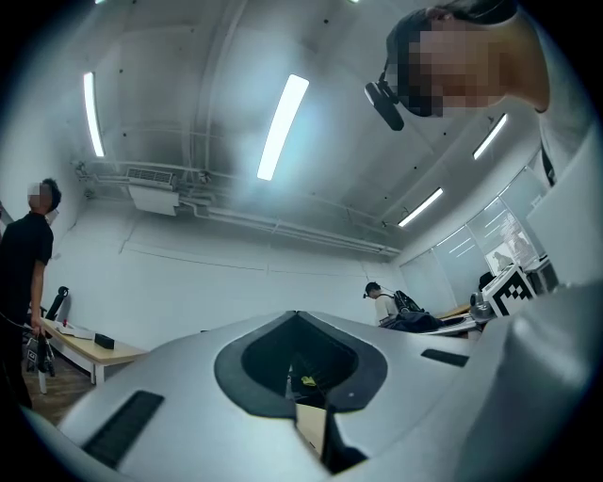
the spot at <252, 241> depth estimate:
264 cm
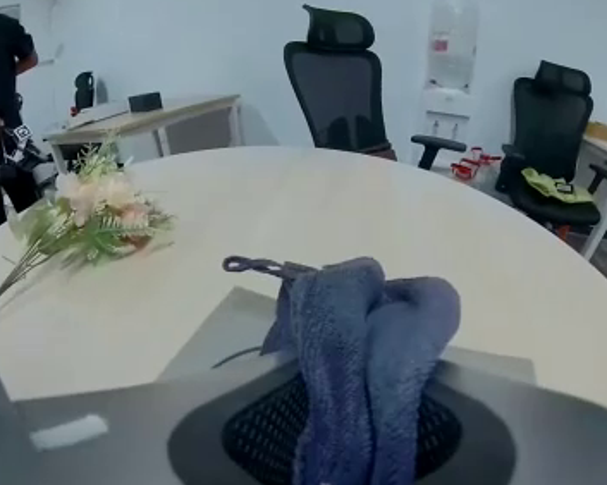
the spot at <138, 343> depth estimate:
19 cm
